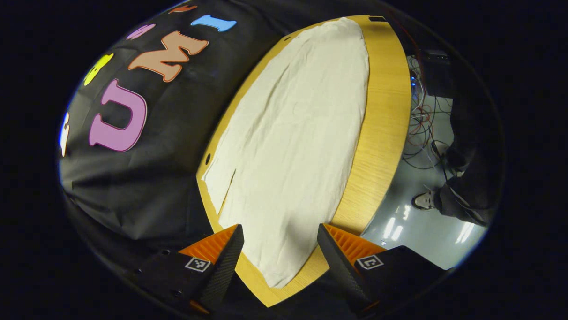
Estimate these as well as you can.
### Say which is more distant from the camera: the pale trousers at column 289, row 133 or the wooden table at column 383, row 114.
pale trousers

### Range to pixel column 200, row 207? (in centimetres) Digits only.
60.7

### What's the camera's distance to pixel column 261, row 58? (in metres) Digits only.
0.623

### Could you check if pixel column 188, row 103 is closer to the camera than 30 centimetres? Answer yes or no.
No.

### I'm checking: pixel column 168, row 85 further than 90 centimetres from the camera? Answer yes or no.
No.

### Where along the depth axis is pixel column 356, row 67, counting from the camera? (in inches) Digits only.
6.4

